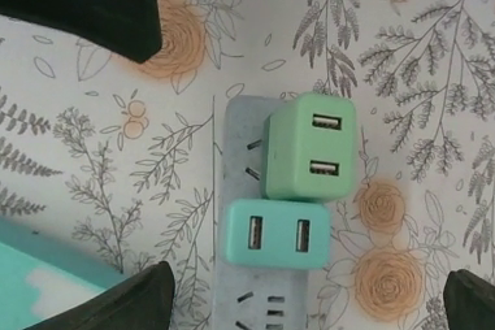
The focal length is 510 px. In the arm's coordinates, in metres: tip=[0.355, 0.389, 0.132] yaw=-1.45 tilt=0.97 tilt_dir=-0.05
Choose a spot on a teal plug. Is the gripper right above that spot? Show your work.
Teal plug: pixel (269, 234)
Going straight down, the gripper lands at: (281, 273)
Error right in the picture ≈ -0.004 m
Error up in the picture ≈ 0.015 m
Picture right, in the arm's axes = (cos(yaw), sin(yaw)) = (cos(-1.45), sin(-1.45)) = (0.121, -0.993)
Picture up, in the arm's axes = (-sin(yaw), cos(yaw)) = (0.993, 0.121)
Move = error right × picture right + error up × picture up = -0.004 × (0.121, -0.993) + 0.015 × (0.993, 0.121) = (0.014, 0.006) m
Goal = tip + move = (0.355, 0.389) + (0.014, 0.006) = (0.369, 0.395) m
Length of the move = √(0.014² + 0.006²) = 0.015 m
Lined up (within 0.02 m)? 0.015 < 0.02, so yes
